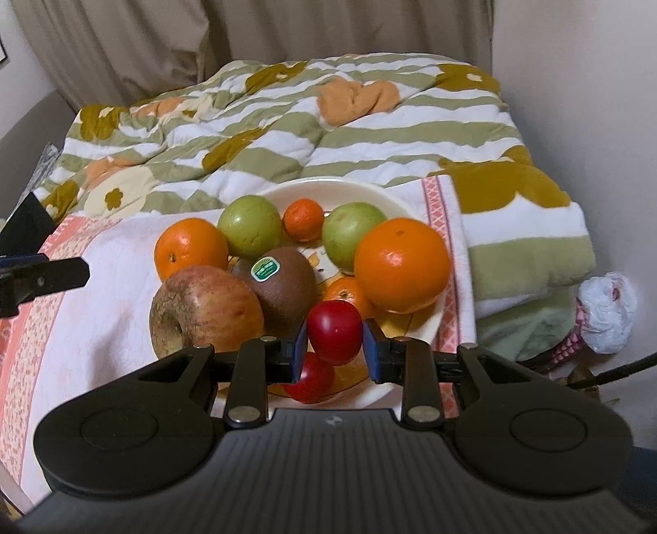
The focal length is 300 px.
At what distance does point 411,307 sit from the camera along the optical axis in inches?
6.71

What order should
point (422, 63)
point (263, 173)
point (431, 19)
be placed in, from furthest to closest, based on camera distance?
point (431, 19) > point (422, 63) > point (263, 173)

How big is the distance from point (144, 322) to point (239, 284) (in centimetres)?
16.9

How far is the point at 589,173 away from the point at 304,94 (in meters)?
0.799

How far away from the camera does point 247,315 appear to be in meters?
0.155

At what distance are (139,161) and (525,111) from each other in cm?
125.8

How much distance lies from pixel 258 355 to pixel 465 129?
0.682 metres

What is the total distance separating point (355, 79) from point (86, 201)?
3.017 ft

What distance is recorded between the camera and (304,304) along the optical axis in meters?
0.204

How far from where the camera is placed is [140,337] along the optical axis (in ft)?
0.799

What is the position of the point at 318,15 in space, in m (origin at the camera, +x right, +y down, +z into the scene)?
(-0.058, -0.968, 0.979)

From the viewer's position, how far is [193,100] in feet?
3.123

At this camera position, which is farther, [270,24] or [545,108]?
[270,24]

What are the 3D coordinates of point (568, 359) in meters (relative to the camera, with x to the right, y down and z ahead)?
(0.557, 0.252, 0.531)

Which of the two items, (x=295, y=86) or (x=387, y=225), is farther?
(x=295, y=86)

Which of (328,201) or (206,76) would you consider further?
(206,76)

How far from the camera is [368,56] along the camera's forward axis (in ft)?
3.219

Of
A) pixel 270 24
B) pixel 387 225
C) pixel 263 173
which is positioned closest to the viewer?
pixel 387 225

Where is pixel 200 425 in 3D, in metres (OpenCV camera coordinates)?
(-0.026, 0.035, 0.050)

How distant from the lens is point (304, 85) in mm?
870

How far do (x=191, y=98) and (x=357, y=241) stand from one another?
1.100m

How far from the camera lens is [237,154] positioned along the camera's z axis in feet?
2.046

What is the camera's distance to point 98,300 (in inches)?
11.03
